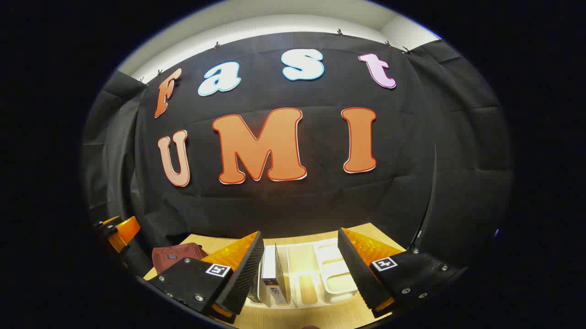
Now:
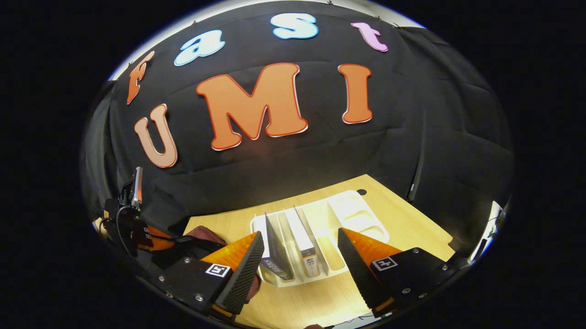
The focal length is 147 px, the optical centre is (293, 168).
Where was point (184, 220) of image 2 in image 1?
[184, 234]
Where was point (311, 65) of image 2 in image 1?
[315, 110]
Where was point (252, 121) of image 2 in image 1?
[256, 163]
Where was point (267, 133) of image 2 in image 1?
[268, 176]
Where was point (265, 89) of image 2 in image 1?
[270, 134]
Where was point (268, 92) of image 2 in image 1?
[272, 137]
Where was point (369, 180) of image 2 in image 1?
[371, 228]
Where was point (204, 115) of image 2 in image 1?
[216, 150]
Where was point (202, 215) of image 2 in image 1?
[201, 235]
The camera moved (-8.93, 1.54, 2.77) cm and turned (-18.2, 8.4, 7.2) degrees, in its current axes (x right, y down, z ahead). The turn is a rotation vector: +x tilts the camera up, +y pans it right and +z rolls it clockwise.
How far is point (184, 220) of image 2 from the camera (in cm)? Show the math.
Same point in image 1: (184, 234)
Lens distortion: too large to triangulate
Depth ≈ 62.3 cm
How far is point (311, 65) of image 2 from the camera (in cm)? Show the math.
Same point in image 1: (315, 110)
Lens distortion: too large to triangulate
Depth ≈ 38.7 cm
